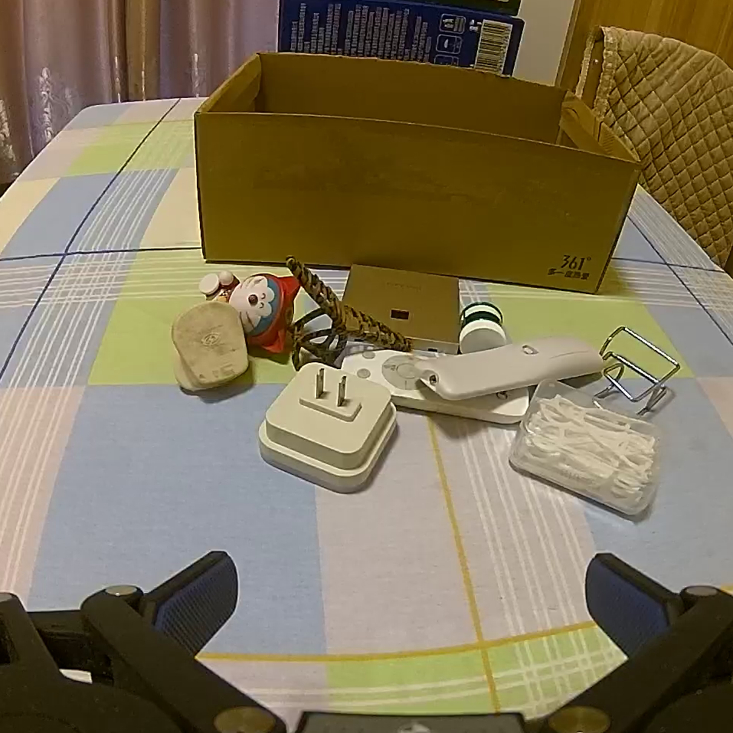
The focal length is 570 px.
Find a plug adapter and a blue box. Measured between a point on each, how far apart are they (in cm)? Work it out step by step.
Plug adapter: at (326, 429), depth ≈ 29.3 cm
Blue box: at (318, 17), depth ≈ 51.8 cm
Gap in the image plane ≈ 45.7 cm
Depth gap = 51.8 − 29.3 = 22.5 cm
Distance = √(gap in the image plane² + depth gap²) = √(45.7² + 22.5²) = 50.9 cm
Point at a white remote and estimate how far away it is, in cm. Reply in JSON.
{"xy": [522, 363], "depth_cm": 34.9}
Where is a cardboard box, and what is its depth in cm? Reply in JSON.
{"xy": [326, 159], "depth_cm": 37.4}
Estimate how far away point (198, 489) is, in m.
0.29
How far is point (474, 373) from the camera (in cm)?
33.1
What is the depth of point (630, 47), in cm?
71.7
